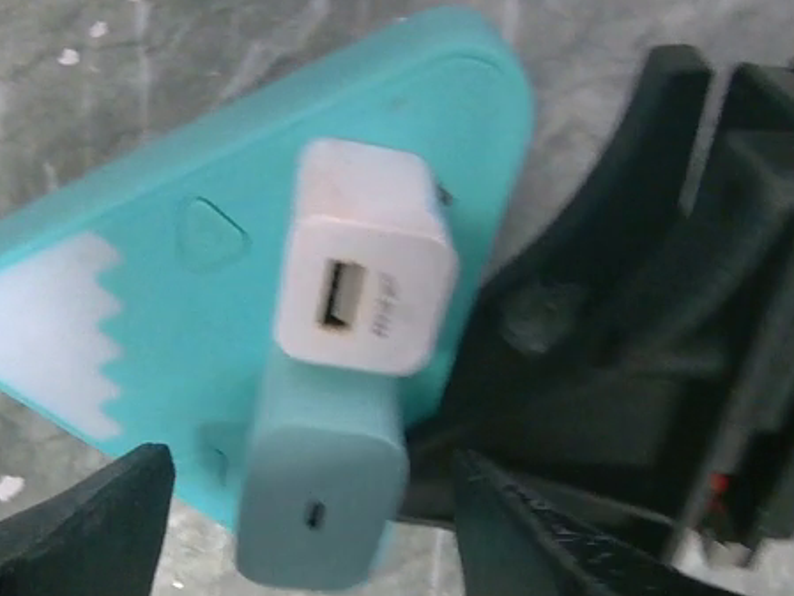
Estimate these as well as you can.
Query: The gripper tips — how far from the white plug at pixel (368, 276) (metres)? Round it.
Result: ~0.06 m.
